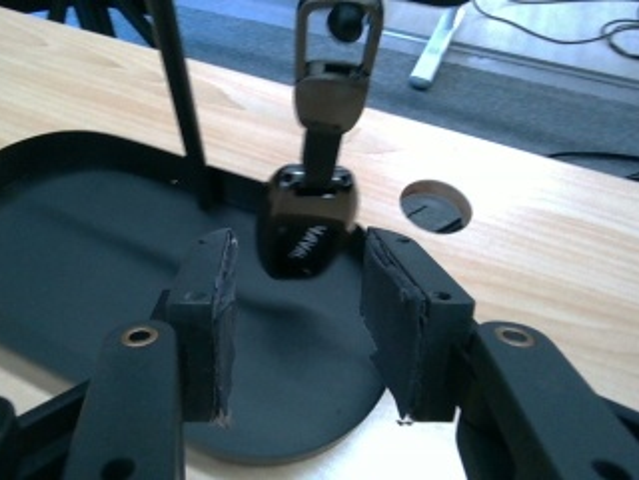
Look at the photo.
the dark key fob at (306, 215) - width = 2 in.
